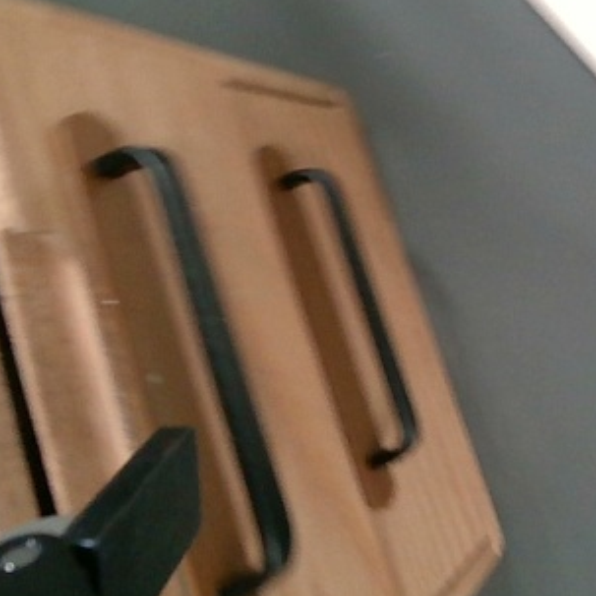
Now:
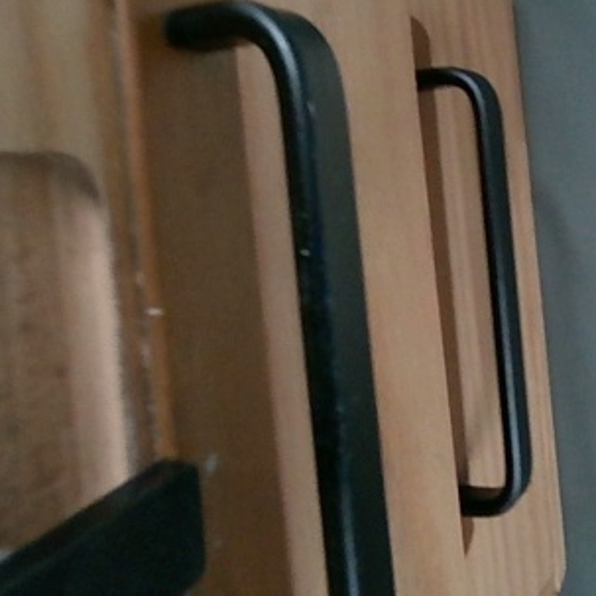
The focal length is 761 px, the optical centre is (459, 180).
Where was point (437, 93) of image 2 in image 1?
[300, 189]
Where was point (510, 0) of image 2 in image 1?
[358, 124]
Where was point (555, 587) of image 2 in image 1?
[495, 551]
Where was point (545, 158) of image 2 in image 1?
[410, 228]
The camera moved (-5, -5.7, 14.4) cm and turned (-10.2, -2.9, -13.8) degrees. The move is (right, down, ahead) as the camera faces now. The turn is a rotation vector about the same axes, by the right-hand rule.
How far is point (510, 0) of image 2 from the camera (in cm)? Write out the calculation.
In image 1: (358, 124)
Lens distortion: small
With the camera's turn undone = (358, 124) rotated by (10.2, 2.9, 13.8) degrees = (427, -32)
Shift in x = 427 - 510 = -83 px
Pixels from centre = 427 - 459 = -32 px
Depth = (focal length × move right - pixels from centre × move ahead) / shift = (761 × (-5) - (-32) × 14.4) / (-83) = (-3805 - (-460.8)) / (-83) = -3344.2 / (-83) = 40.3 cm
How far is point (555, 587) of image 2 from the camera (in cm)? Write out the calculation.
In image 1: (495, 551)
Lens distortion: small
With the camera's turn undone = (495, 551) rotated by (10.2, 2.9, 13.8) degrees = (462, 399)
Shift in y = 399 - 587 = -188 px
Pixels from centre = 399 - 180 = 219 px
Depth = (focal length × move down - pixels from centre × move ahead) / shift = (761 × (-5.7) - 219 × 14.4) / (-188) = (-4337.7 - 3153.6) / (-188) = -7491.3 / (-188) = 39.8 cm
